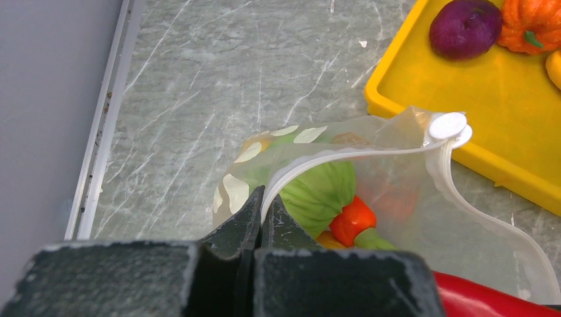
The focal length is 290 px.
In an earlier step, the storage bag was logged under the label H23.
Along the viewing direction, how far away is point column 16, row 147? Somewhere near 0.313 m.
Please compare the white slider at pixel column 450, row 126 and the yellow tray at pixel column 423, row 92 and say which is nearer to the camera. The white slider is nearer.
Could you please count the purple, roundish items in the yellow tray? There is one purple, roundish item in the tray.
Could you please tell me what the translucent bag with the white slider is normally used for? It is normally used for storing items and keeping them enclosed.
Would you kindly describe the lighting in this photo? Bright and fairly even
Find the distance between the marble table at pixel column 218, row 66 and the white slider at pixel column 450, row 126. Around 0.331 m, point to point.
Work out how far point column 464, row 135 is from the camera's viewpoint. I'd estimate 0.124 m.
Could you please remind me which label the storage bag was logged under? H23
